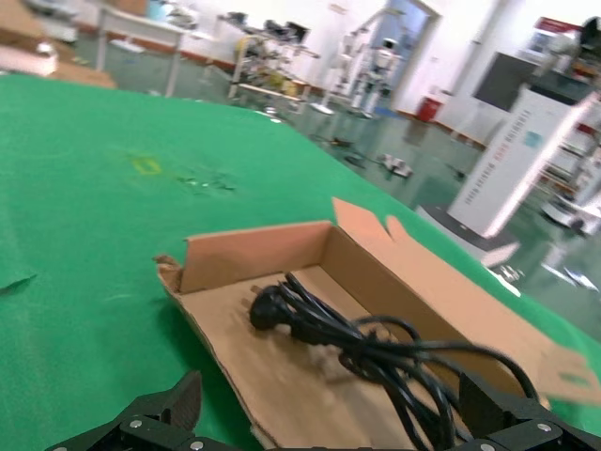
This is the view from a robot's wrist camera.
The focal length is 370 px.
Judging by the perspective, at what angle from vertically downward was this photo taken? Around 63 deg.
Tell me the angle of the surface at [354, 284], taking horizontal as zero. Around 82 deg.
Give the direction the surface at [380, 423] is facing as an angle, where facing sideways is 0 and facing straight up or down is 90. Around 88 deg.
